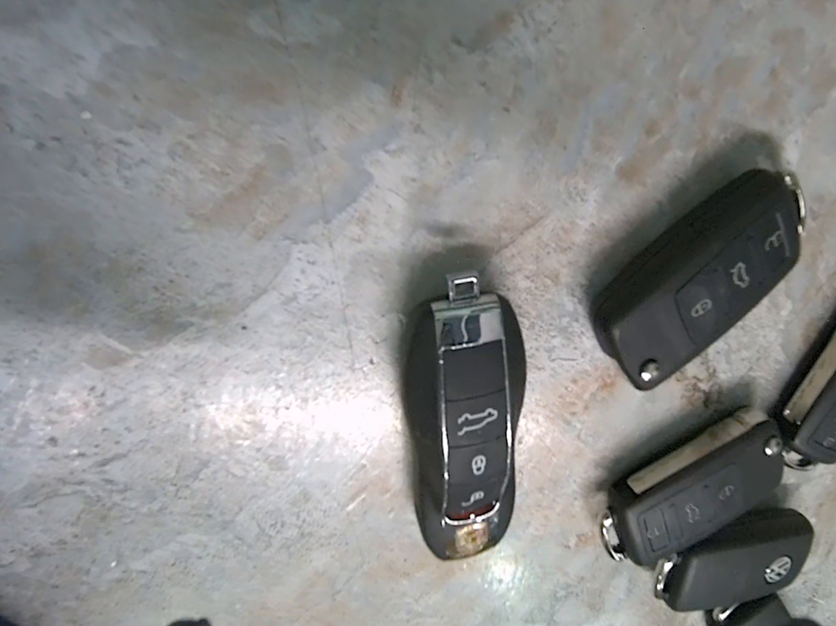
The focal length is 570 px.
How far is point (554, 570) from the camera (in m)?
0.20
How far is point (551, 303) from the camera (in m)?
0.16
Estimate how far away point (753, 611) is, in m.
0.23
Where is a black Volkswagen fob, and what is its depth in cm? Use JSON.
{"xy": [737, 565], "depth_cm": 21.0}
